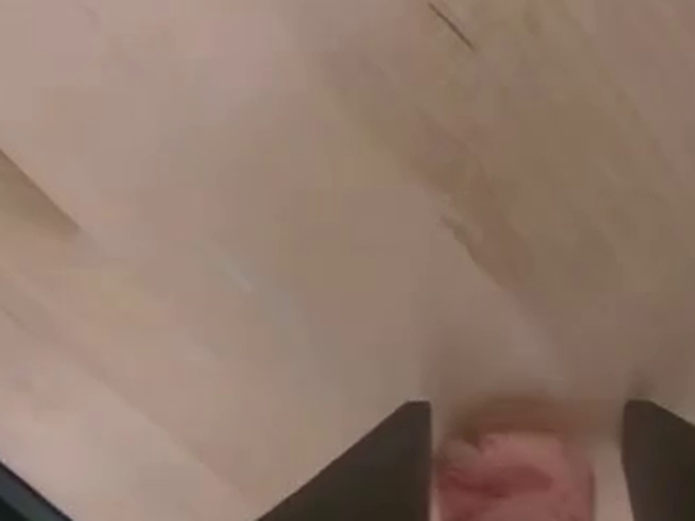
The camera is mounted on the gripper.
farther target (the point at (69, 479), the point at (355, 519)): The point at (69, 479)
straight-line distance the point at (48, 176) to the point at (243, 185): 31 mm
measured depth of the point at (48, 176): 113 mm
viewer distance to the point at (509, 432): 105 mm
Euclidean the point at (69, 479)–the point at (355, 519): 93 mm
the point at (668, 442) or the point at (243, 185) nearer camera: The point at (668, 442)
the point at (425, 112) distance from lens: 91 mm
